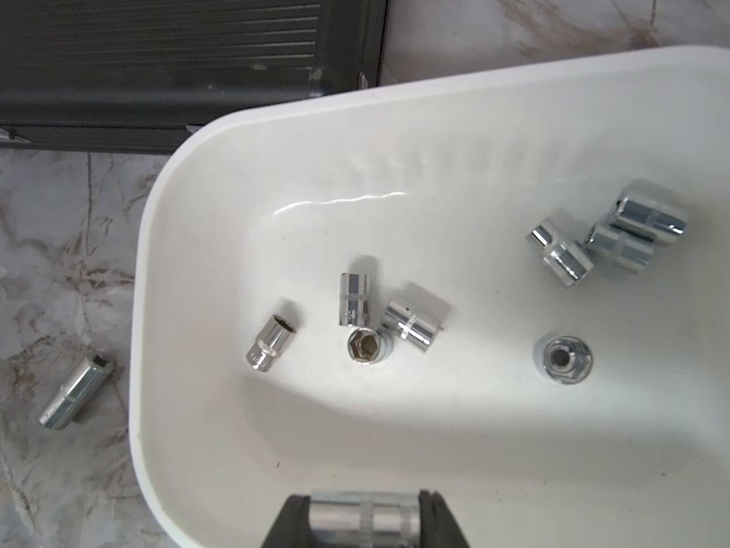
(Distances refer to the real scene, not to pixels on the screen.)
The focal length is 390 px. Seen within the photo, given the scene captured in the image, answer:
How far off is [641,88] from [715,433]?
13.3 cm

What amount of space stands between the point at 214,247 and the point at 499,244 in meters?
0.139

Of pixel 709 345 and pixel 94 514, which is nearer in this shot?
pixel 709 345

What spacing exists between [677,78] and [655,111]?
0.64 inches

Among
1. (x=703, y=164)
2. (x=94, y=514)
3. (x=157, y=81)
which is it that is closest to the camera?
(x=703, y=164)

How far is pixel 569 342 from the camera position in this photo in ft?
0.524

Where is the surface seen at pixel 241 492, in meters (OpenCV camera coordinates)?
(-0.054, 0.089, 0.166)

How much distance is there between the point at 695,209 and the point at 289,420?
20.8 centimetres

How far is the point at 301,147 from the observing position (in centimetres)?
17.5

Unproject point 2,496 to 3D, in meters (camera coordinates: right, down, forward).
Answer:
(-0.234, 0.134, 0.246)

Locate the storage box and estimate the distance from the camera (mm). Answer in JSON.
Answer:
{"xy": [147, 285], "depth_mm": 161}

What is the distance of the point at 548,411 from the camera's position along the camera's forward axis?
0.574 ft

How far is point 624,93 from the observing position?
13.8 cm

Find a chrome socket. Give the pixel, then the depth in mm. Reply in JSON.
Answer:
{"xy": [364, 540], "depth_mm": 76}

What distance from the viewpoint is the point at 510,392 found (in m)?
0.180

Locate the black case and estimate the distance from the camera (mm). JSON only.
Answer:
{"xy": [121, 28], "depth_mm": 189}

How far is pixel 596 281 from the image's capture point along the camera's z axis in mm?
177

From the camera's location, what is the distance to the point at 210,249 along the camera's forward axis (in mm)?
191

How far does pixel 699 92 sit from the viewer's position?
0.133 m

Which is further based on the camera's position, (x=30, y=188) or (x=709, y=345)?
(x=30, y=188)
